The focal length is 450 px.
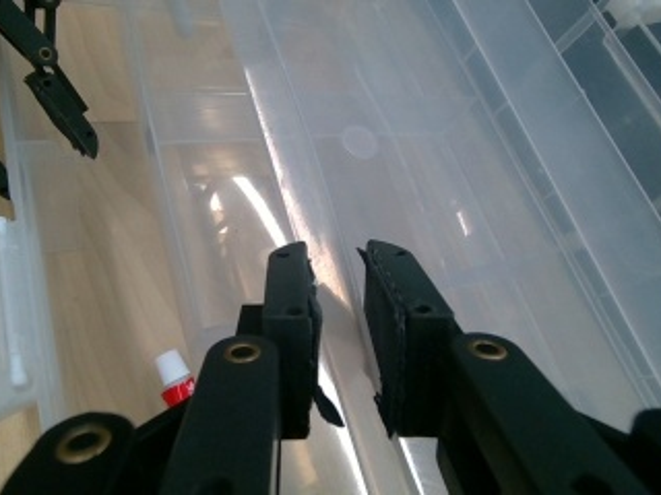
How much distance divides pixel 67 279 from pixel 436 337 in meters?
0.236

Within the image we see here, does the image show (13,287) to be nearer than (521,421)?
No

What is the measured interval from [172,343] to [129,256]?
6.0cm

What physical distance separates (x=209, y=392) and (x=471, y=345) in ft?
0.136

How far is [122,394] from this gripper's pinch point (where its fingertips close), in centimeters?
17.9

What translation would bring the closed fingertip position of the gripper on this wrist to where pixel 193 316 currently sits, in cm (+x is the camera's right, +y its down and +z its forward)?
(-8.4, 3.5, 15.3)

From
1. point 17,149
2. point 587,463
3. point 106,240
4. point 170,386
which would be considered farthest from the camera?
point 106,240

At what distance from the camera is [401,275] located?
0.093m

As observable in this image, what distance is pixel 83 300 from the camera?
24.4 cm

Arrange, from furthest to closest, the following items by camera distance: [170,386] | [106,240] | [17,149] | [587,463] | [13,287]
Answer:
1. [106,240]
2. [170,386]
3. [17,149]
4. [13,287]
5. [587,463]

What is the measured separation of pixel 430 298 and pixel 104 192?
0.255 metres

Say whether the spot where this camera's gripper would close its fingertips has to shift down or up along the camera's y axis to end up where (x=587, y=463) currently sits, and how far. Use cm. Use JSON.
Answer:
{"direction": "down", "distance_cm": 1.7}

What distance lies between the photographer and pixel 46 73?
0.189m

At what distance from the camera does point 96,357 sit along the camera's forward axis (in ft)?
0.768

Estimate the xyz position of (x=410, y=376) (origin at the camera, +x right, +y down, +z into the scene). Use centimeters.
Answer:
(1.4, 2.3, 8.0)

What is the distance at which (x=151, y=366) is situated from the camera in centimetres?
24.5

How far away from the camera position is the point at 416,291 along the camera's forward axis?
86mm

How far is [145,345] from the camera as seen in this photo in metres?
0.248

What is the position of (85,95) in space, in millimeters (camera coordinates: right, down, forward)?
(-170, -106, 299)

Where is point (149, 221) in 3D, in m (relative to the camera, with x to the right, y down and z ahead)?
(-0.116, -0.017, 0.280)

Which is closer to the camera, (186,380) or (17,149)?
(17,149)

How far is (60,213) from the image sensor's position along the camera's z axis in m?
0.258

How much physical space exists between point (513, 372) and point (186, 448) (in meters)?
0.047

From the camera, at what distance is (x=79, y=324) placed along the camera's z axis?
0.779 feet

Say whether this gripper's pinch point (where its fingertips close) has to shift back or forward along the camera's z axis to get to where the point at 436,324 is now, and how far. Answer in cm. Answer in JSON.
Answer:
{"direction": "back", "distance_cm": 3.4}

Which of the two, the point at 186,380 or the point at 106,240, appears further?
the point at 106,240

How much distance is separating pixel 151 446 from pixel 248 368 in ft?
0.057
